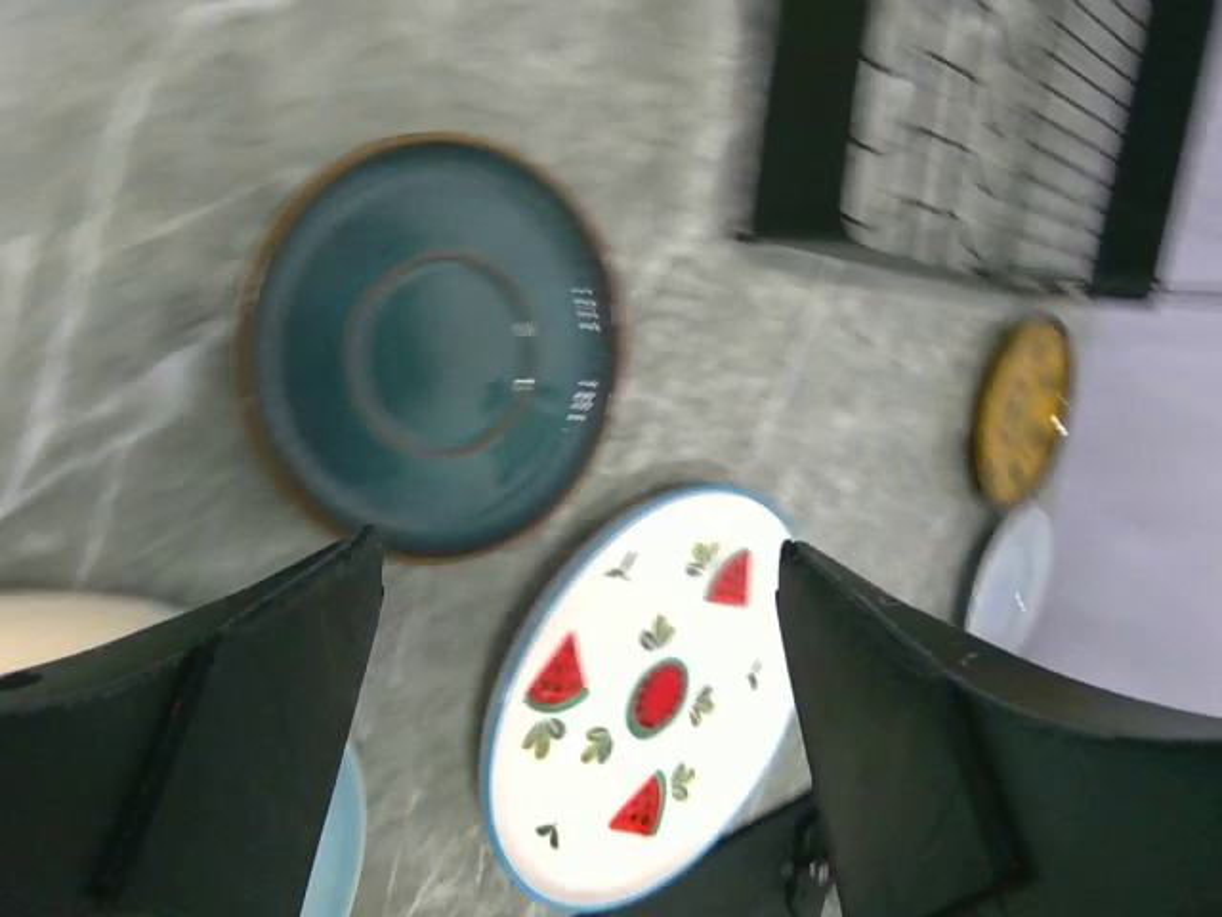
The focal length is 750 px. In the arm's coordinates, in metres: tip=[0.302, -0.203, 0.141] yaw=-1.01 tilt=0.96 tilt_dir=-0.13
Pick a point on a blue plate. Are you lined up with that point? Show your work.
Blue plate: pixel (430, 339)
Where the gripper would land if lowered vertically: (338, 460)
Gap right in the picture ≈ 0.033 m
Gap up in the picture ≈ 0.037 m
Picture right, in the arm's axes = (cos(yaw), sin(yaw)) = (cos(-1.01), sin(-1.01)) = (0.532, -0.847)
Picture up, in the arm's axes = (-sin(yaw), cos(yaw)) = (0.847, 0.532)
Move = gap right · picture right + gap up · picture up = 0.033 · (0.532, -0.847) + 0.037 · (0.847, 0.532) = (0.049, -0.008) m
New position = tip + move = (0.302, -0.203) + (0.049, -0.008) = (0.351, -0.211) m
Distance to move = √(0.049² + (-0.008)²) = 0.050 m
Lined up (within 0.02 m)? 0.050 ≥ 0.02, so no
